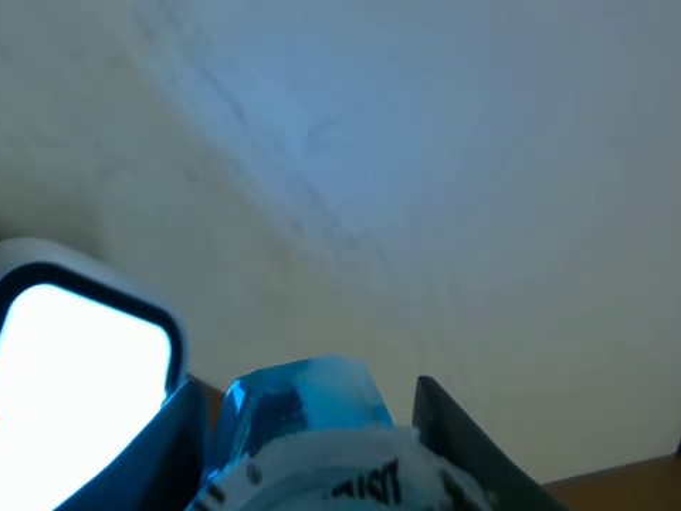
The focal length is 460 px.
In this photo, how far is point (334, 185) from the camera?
19.0 centimetres

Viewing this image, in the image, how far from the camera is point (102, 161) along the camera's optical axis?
159 mm

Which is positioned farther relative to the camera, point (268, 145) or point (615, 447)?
point (615, 447)

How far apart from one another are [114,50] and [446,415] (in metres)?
0.14

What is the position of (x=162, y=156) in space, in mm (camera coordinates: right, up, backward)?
(-65, 36, -163)

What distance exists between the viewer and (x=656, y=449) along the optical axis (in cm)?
67.4

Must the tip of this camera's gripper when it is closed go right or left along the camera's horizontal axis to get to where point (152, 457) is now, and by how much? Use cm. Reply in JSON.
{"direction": "left", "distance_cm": 1.8}

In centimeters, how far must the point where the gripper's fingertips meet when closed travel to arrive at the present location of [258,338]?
17.3

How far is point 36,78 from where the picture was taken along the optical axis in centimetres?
13.3

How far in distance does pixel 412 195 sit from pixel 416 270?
0.05m

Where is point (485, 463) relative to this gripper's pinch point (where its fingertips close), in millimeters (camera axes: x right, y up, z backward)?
(27, 6, 31)

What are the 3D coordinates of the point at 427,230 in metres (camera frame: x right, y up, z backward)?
(0.041, 0.012, -0.224)

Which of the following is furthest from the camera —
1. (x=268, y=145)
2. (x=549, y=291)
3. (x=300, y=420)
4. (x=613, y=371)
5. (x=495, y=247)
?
(x=613, y=371)

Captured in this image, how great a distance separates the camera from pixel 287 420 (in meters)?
0.08

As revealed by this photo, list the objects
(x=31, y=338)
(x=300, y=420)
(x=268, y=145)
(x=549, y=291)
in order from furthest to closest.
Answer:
(x=549, y=291) → (x=268, y=145) → (x=31, y=338) → (x=300, y=420)

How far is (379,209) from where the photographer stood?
206mm

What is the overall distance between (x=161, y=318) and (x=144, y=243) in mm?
43

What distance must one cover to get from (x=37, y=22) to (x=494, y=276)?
235 millimetres

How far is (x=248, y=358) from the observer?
0.904ft

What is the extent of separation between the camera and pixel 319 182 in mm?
187

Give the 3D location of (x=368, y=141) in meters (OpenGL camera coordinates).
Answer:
(0.010, 0.044, -0.178)

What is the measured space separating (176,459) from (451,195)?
0.17 m

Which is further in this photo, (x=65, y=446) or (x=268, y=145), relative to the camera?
(x=268, y=145)

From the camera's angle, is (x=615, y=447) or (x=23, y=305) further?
(x=615, y=447)

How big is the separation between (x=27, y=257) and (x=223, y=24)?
89 mm

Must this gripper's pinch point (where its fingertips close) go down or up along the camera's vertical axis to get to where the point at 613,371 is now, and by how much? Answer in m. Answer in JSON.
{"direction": "down", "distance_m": 0.064}

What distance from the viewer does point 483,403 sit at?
405mm
